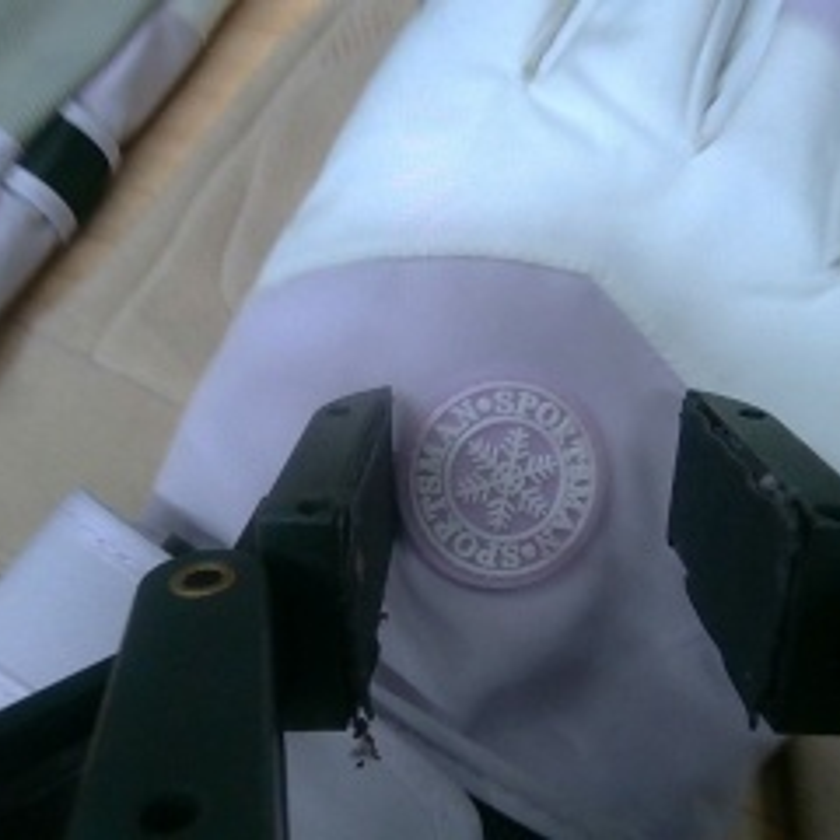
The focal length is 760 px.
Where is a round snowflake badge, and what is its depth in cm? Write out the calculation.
Pixel: (505, 474)
Edge pixels: (505, 383), (505, 586)
Size in pixels = 586 - 383 = 203 px
True size ≈ 2.6 cm
Distance from the camera = focal length × true size / size in pixels = 760 × 2.6 / 203 = 9.7 cm
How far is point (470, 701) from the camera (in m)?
0.092
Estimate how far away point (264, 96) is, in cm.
19.4
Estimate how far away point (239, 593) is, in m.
0.065
